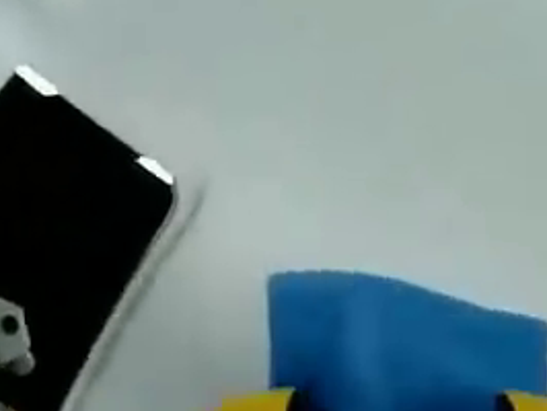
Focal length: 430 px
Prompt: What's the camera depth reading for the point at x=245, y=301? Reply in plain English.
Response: Approximately 16.3 centimetres.

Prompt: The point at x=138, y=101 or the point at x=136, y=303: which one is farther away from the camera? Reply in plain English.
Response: I think the point at x=138, y=101.

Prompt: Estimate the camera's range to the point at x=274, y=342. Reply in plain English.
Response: 13.7 centimetres.

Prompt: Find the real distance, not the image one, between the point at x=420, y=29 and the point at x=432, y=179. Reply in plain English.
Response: It's about 8.5 centimetres.

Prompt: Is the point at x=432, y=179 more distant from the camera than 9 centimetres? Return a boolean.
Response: True

